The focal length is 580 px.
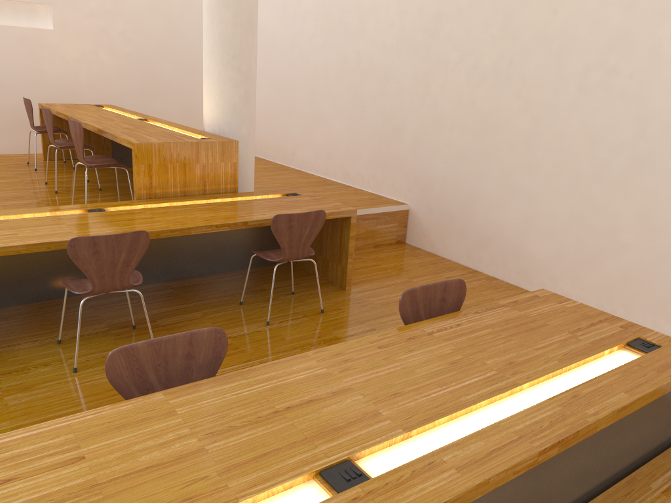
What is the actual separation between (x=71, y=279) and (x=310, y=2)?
4461 mm

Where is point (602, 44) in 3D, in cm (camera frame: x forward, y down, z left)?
(378, -134, -174)

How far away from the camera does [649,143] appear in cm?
362

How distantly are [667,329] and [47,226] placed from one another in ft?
12.3

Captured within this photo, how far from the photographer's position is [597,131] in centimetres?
388

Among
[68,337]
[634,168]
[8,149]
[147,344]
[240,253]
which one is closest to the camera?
[147,344]

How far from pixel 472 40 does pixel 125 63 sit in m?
4.44

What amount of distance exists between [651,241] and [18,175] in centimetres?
540

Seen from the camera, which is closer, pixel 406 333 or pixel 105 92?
pixel 406 333

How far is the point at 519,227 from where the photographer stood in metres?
4.47

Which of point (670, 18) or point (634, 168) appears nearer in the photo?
point (670, 18)

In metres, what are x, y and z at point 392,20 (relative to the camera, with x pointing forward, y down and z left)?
(5.31, -2.11, -0.52)

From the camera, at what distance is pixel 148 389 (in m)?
1.79

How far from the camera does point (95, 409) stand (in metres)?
1.56

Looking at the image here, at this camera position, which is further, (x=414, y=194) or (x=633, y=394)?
(x=414, y=194)

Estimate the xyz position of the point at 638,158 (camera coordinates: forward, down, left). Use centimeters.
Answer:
(368, -59, -192)

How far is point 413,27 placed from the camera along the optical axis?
512 centimetres

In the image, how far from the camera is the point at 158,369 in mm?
1803

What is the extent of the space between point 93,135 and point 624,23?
5.44 m

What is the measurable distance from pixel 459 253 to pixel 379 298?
1226 mm

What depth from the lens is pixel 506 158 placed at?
4492mm

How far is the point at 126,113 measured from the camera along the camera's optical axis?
580 cm

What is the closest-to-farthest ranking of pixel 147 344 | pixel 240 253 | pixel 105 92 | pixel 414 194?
1. pixel 147 344
2. pixel 240 253
3. pixel 414 194
4. pixel 105 92
